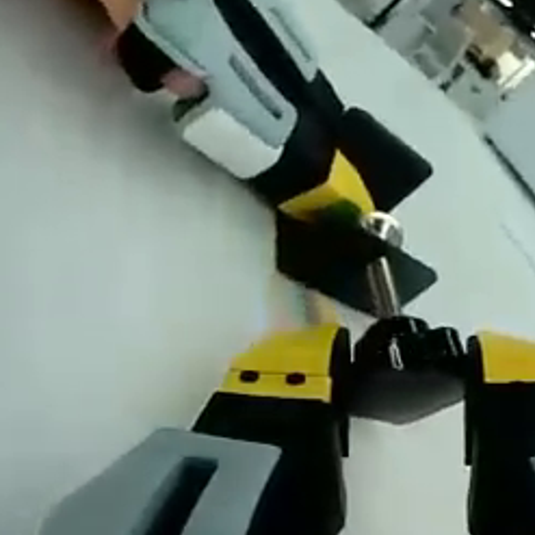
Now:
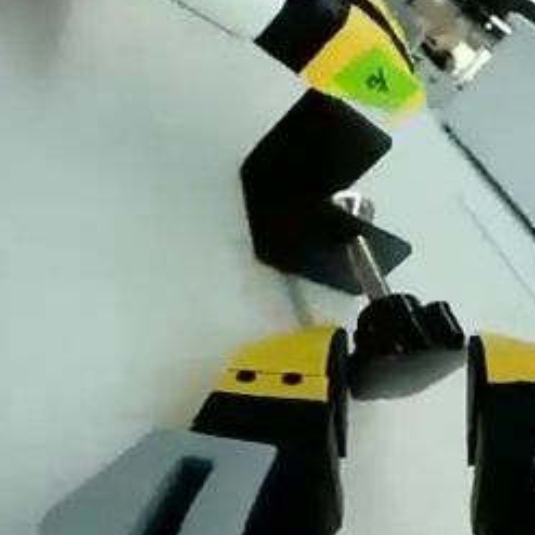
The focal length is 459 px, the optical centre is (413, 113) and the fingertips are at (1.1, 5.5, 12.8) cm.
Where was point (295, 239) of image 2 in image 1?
[319, 258]
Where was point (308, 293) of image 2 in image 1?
[321, 302]
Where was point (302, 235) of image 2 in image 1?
[324, 252]
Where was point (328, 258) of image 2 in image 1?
[347, 277]
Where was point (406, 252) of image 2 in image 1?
[430, 280]
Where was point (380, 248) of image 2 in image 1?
[402, 273]
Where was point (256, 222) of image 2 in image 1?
[283, 236]
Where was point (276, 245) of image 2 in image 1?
[299, 263]
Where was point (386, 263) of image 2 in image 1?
[408, 290]
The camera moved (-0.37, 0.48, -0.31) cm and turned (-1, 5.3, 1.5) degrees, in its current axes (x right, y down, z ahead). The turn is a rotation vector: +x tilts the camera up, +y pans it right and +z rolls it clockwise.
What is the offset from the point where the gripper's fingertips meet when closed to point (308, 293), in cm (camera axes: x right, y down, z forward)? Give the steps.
In image 1: (321, 302)
Lens distortion: too large to triangulate
Depth ≈ 15.3 cm
Right of the camera ≈ -3.8 cm
Down from the camera ≈ 6.5 cm
From the fingertips = (right, down, depth) - fingertips = (-3.8, 6.5, 15.3) - (1.1, 5.5, 12.8) = (-4.9, 1.0, 2.5) cm
Would closing now pinch that exact spot? no
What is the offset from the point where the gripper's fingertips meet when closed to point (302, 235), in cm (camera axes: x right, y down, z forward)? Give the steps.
In image 1: (324, 252)
Lens distortion: too large to triangulate
Depth ≈ 14.3 cm
Right of the camera ≈ -3.6 cm
Down from the camera ≈ 4.0 cm
From the fingertips = (right, down, depth) - fingertips = (-3.6, 4.0, 14.3) - (1.1, 5.5, 12.8) = (-4.7, -1.5, 1.5) cm
Would closing now pinch that exact spot? no
